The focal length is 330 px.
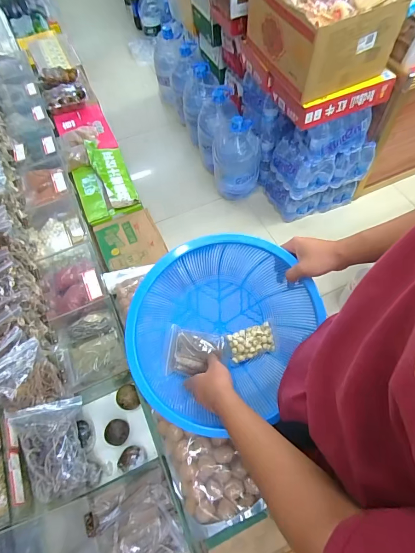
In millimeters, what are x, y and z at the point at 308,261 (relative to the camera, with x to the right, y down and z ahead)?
(173, -26, 563)

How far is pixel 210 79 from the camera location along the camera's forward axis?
1751 millimetres

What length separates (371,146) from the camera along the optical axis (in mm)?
1475

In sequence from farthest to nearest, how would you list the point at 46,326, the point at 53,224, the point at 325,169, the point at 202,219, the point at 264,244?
the point at 202,219 > the point at 325,169 > the point at 53,224 > the point at 46,326 > the point at 264,244

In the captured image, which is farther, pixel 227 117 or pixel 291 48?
pixel 227 117

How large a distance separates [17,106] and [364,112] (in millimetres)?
1345

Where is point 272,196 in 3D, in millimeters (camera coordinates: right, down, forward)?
(351, -432, 1787)

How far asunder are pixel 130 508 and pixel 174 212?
88.31 inches

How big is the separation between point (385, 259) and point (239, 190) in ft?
4.975

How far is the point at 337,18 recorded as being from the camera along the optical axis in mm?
1042

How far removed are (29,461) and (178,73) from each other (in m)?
1.927

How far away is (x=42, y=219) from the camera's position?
101.7 cm

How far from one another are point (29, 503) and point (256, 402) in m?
0.451

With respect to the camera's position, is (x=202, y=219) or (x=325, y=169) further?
(x=202, y=219)

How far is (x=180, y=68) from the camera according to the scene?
72.19 inches

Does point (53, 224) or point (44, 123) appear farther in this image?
point (44, 123)

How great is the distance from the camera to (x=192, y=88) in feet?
5.693

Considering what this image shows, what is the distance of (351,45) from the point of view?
1080mm

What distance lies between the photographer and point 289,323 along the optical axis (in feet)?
2.254

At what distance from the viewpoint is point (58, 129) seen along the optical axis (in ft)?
4.097

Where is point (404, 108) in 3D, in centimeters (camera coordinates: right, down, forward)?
(81.8, -69.5, 138.9)

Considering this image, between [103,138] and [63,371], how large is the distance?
2.781 feet

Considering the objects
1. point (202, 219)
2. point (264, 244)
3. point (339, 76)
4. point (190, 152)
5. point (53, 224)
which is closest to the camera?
point (264, 244)
